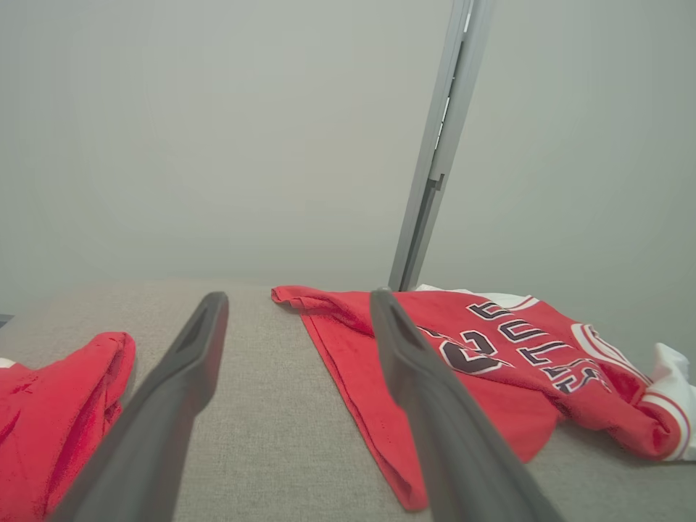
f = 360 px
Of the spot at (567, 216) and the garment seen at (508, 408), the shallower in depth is the garment seen at (508, 408).
